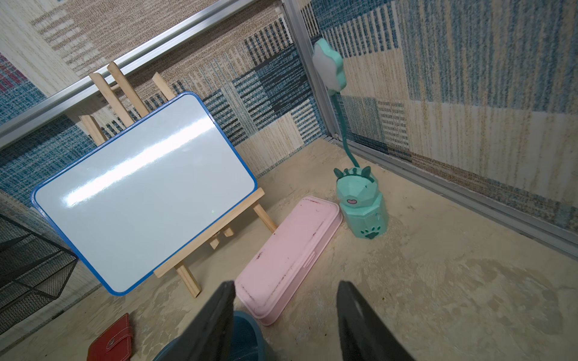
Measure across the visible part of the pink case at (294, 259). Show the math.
Physical span: about 8.7 cm
Endpoints: (267, 241), (309, 270)
Apparent span = sqrt((309 - 267)^2 + (270 - 241)^2) = 51 px
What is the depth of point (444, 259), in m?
0.246
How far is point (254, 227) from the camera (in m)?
0.455
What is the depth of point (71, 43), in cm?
41.6
